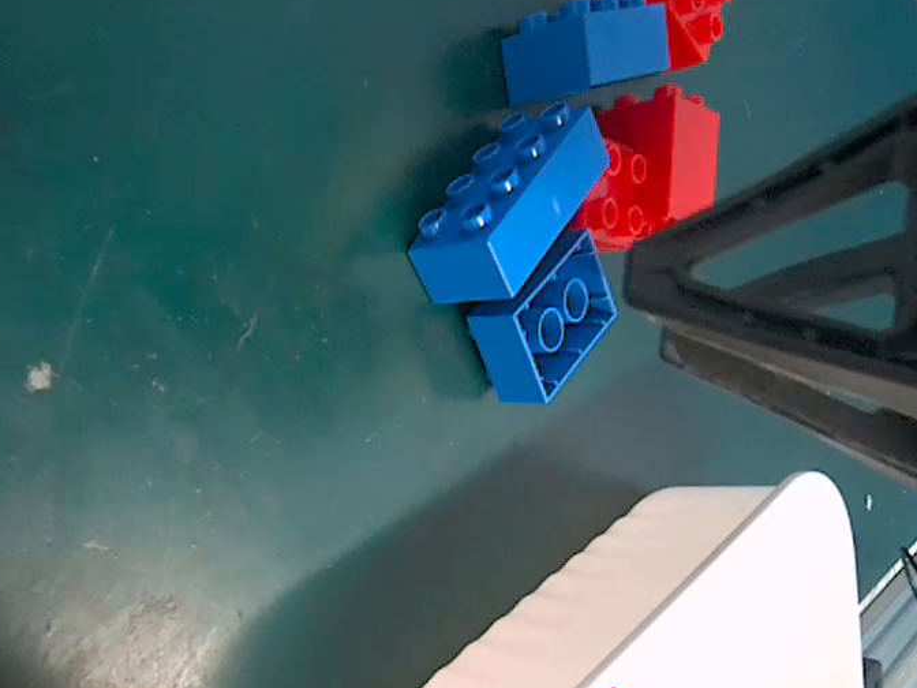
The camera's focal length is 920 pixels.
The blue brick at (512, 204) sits 25.7 cm from the camera.
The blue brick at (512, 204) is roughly 3.4 cm across.
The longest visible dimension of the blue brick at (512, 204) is 6.9 cm.
